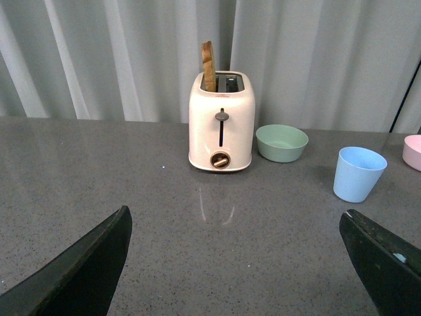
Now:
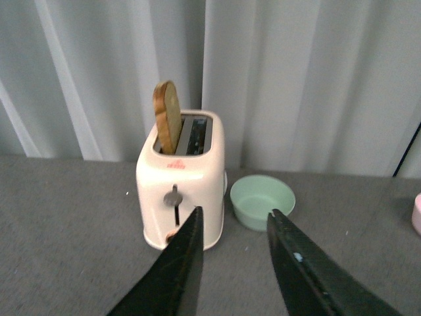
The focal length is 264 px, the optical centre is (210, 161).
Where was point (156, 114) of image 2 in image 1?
[204, 63]
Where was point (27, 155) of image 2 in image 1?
[78, 118]
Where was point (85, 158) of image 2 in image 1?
[127, 120]
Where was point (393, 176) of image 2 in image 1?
[389, 132]
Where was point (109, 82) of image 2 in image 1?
[153, 51]
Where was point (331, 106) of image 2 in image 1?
[335, 68]
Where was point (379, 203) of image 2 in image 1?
[376, 148]
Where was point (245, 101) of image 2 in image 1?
[265, 65]
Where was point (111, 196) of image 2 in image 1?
[155, 143]
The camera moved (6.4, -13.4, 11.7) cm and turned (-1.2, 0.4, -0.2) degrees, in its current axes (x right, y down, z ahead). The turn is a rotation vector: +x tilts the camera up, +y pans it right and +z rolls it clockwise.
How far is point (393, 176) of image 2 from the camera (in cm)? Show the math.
Same point in image 1: (389, 132)
Lens distortion: small
Without the rotation = (389, 132) rotated by (1.2, -0.4, 0.2) degrees = (387, 127)
Shift in y = 127 - 176 = -49 px
Pixels from centre = 127 - 161 = -34 px
Depth = (focal length * move down - pixels from centre * move ahead) / shift = (264 * (-13.4) - (-34) * 11.7) / (-49) = (-3537.6 - (-397.8)) / (-49) = -3139.8 / (-49) = 64.1 cm
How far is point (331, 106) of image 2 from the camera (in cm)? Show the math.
Same point in image 1: (335, 68)
Lens distortion: small
Without the rotation = (335, 68) rotated by (1.2, -0.4, 0.2) degrees = (334, 62)
Shift in y = 62 - 106 = -44 px
Pixels from centre = 62 - 161 = -99 px
Depth = (focal length * move down - pixels from centre * move ahead) / shift = (264 * (-13.4) - (-99) * 11.7) / (-44) = (-3537.6 - (-1158.3)) / (-44) = -2379.3 / (-44) = 54.1 cm
